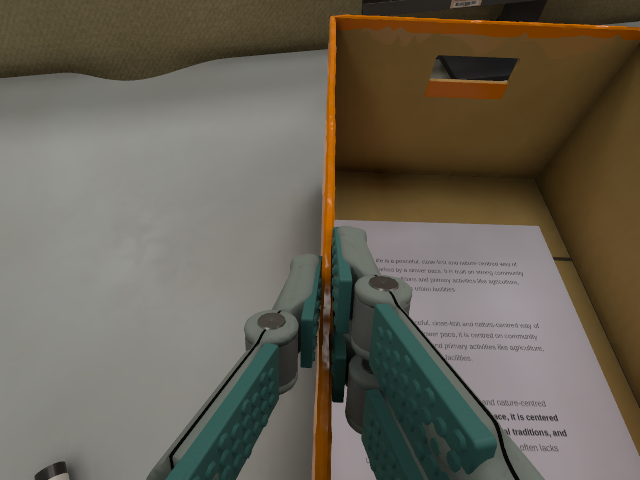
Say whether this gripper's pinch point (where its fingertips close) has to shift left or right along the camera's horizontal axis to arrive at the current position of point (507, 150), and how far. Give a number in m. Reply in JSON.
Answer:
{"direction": "right", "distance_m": 0.191}

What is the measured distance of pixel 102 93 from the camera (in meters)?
0.501

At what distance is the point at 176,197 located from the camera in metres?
0.382

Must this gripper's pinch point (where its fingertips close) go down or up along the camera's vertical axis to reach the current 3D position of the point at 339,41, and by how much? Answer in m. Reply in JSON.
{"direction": "up", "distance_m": 0.176}

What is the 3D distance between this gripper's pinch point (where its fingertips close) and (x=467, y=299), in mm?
206

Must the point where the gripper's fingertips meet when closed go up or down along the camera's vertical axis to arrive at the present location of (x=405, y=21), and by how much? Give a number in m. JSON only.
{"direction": "up", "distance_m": 0.183}

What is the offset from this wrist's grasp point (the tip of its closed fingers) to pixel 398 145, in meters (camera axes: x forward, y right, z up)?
(0.216, 0.078, 0.118)

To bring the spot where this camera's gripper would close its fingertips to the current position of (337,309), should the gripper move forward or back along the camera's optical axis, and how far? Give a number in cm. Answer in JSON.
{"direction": "back", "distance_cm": 3.4}

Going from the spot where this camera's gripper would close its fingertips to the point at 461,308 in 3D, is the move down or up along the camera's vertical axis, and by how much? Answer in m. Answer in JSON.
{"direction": "down", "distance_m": 0.038}

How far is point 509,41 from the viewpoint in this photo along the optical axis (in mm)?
260

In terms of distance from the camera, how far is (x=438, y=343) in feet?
0.878

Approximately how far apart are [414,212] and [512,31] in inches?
6.50

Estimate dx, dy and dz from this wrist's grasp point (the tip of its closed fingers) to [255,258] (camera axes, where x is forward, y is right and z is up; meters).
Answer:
(0.206, -0.067, 0.002)

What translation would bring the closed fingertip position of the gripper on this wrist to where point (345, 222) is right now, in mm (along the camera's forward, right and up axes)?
(206, 23, 38)

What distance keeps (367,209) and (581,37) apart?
214 millimetres

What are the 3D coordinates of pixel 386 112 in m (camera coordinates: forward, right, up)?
(0.314, 0.062, 0.119)

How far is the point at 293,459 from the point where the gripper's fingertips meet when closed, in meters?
0.176

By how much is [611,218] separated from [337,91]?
0.829 feet

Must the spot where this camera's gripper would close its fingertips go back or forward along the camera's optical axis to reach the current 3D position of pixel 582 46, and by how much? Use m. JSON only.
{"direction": "forward", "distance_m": 0.132}

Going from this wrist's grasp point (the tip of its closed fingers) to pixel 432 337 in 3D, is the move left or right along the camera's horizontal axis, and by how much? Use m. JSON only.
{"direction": "right", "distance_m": 0.088}
